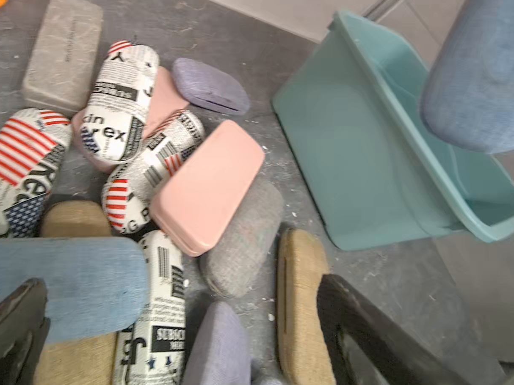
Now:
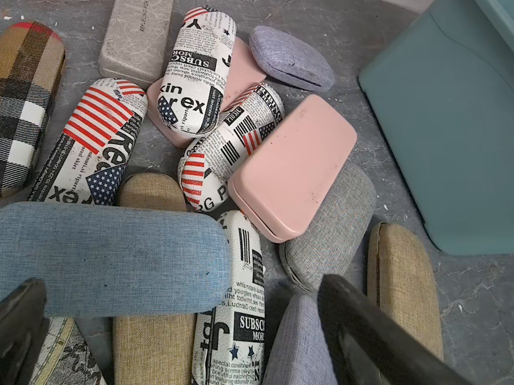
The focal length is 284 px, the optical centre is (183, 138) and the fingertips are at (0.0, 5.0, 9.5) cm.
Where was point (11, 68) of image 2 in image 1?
out of view
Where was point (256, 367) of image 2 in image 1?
[174, 374]
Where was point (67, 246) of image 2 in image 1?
out of view
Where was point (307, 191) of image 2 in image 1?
[220, 207]
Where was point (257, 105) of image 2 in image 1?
[178, 131]
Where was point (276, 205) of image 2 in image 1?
[192, 222]
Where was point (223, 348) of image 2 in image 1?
[141, 361]
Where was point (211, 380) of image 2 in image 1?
out of view
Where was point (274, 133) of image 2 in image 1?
[192, 156]
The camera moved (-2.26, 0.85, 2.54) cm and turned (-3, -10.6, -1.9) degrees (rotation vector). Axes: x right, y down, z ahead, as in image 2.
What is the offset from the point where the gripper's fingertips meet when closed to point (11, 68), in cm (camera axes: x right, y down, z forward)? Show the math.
Same point in image 1: out of view, so can't triangulate
Estimated depth ≈ 24.0 cm
Right of the camera ≈ -14.6 cm
Down from the camera ≈ -5.5 cm
From the fingertips = (right, down, depth) - fingertips = (-14.6, -5.5, 24.0) - (0.0, 5.0, 9.5) = (-14.6, -10.5, 14.5) cm
Would closing now pinch that exact spot? no
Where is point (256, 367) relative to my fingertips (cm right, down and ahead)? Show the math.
Same point in image 1: (174, 374)
Lens distortion: small
Without the rotation = (174, 374) rotated by (3, 10.6, 1.9) degrees = (219, 352)
Disparity in x = 219 - 256 = -37 px
Pixels from centre = 219 - 183 = 36 px
Depth = (focal length * move right - pixels from centre * move ahead) / disparity = (284 * (-2.26) - 36 * 2.54) / (-37) = (-641.84 - 91.44) / (-37) = -733.28 / (-37) = 19.8 cm
Right of the camera ≈ 5.1 cm
Down from the camera ≈ 15.0 cm
From the fingertips = (right, down, depth) - fingertips = (5.1, 15.0, 19.8) - (0.0, 5.0, 9.5) = (5.1, 10.0, 10.3) cm
Would closing now pinch that exact spot? no
